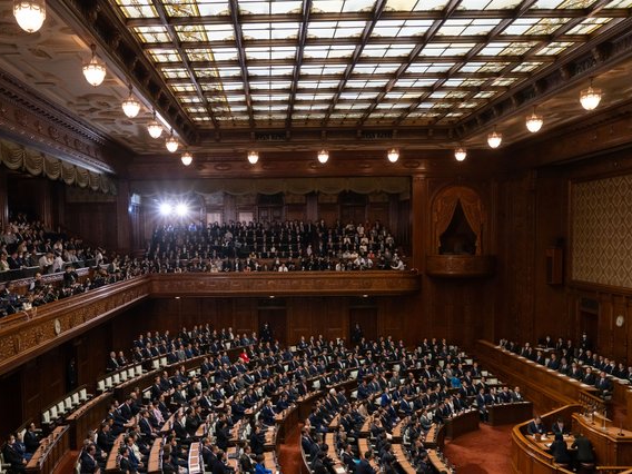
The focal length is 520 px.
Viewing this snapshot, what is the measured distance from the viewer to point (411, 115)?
15.7 meters

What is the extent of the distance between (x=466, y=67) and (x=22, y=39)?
8.46 m

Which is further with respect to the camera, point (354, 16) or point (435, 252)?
point (435, 252)

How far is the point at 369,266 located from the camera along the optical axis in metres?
18.8

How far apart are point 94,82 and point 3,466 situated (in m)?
6.71

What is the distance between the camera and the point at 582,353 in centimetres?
1502

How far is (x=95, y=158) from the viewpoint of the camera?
15.1 m

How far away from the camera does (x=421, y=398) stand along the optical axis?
1283 centimetres

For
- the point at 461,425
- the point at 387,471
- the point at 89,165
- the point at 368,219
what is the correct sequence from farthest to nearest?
the point at 368,219, the point at 89,165, the point at 461,425, the point at 387,471

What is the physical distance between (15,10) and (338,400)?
10620mm

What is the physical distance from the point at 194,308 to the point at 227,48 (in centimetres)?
1167

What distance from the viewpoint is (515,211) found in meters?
18.2

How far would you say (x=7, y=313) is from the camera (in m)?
8.59

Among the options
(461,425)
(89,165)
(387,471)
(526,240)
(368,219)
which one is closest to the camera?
(387,471)

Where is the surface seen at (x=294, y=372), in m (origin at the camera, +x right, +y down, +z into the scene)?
(-0.60, 3.74, 14.46)

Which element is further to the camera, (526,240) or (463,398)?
(526,240)

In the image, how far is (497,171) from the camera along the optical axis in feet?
62.4

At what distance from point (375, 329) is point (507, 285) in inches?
197

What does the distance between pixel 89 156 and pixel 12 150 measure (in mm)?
4135

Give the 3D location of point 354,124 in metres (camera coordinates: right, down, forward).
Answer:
(1.21, -3.56, 16.52)

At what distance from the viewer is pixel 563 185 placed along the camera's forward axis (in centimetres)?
1722

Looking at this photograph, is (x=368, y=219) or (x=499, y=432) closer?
(x=499, y=432)

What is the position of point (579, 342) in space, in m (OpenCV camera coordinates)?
(8.06, 3.22, 16.25)
